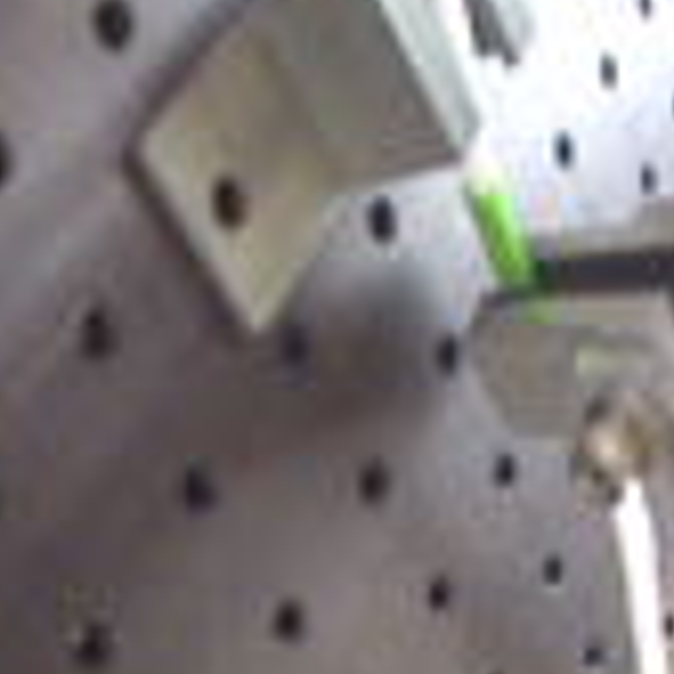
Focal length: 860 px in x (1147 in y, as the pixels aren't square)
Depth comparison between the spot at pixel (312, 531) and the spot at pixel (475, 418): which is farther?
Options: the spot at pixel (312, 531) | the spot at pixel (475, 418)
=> the spot at pixel (475, 418)
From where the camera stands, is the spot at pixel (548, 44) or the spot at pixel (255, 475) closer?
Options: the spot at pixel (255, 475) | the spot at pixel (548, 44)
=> the spot at pixel (255, 475)
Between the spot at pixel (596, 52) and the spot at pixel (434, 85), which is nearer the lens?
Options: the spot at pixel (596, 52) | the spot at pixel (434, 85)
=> the spot at pixel (434, 85)
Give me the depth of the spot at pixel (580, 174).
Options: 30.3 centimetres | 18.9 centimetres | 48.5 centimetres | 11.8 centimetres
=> 18.9 centimetres
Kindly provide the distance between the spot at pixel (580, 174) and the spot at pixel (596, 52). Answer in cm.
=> 2.4 centimetres
